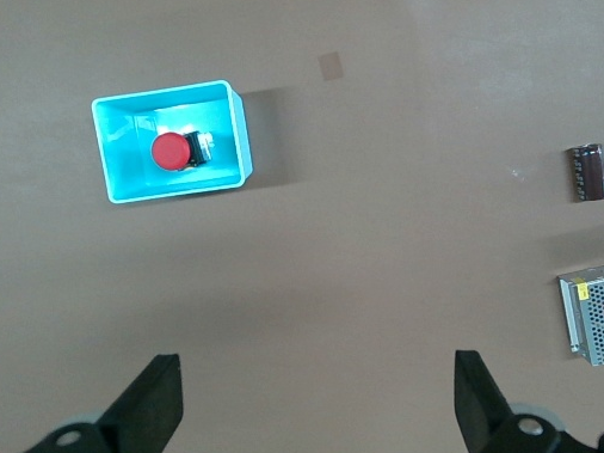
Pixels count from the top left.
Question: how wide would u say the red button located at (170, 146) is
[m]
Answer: around 0.038 m

